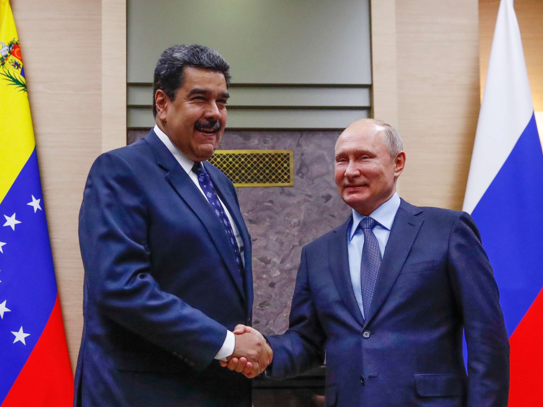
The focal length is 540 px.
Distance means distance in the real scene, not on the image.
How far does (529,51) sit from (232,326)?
3309 mm

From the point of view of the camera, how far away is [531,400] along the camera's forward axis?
2881mm

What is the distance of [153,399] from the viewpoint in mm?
1653

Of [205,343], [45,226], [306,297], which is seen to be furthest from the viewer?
[45,226]

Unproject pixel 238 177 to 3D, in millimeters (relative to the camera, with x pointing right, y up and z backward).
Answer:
(-206, 159, -3320)

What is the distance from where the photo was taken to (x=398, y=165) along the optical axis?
6.56 ft

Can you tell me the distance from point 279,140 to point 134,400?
6.75ft

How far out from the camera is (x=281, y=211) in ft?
10.9

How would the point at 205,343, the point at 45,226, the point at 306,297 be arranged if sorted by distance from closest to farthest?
the point at 205,343
the point at 306,297
the point at 45,226

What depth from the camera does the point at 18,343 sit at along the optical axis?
2943 mm

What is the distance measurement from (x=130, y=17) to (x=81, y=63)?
421mm

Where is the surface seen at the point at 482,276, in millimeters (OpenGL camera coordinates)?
(675, -235, -1718)

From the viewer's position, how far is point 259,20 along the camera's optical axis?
3352 millimetres

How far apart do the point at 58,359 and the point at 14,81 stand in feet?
5.45

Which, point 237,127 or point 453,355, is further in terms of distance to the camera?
point 237,127

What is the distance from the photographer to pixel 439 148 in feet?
11.2

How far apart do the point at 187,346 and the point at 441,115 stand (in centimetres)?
247

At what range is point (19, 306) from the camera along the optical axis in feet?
9.77

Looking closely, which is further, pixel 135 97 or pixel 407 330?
pixel 135 97

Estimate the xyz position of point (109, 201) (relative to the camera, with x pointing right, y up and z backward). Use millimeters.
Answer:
(-506, 6, -1669)

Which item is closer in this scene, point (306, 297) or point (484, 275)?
point (484, 275)

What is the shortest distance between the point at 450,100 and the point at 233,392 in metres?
2.45

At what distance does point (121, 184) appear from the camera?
172 cm
